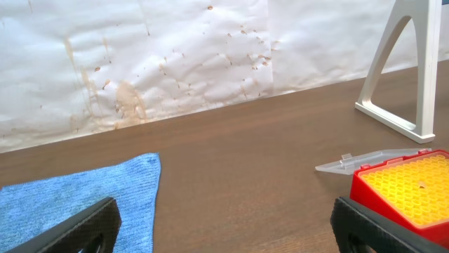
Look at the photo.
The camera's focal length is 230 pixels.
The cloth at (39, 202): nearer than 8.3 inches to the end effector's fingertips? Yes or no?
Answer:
No
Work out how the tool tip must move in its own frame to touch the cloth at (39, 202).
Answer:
12.3 inches to the left, 8.1 inches down, 7.4 inches forward
